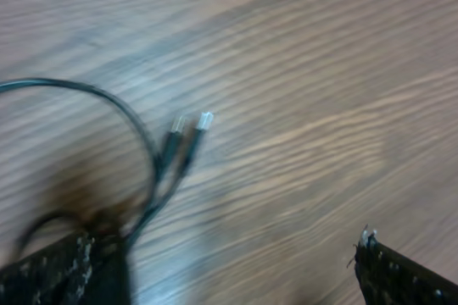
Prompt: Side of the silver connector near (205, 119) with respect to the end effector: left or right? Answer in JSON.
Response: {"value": "left"}

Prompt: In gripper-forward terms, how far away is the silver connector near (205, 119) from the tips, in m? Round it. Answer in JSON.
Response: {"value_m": 0.14}

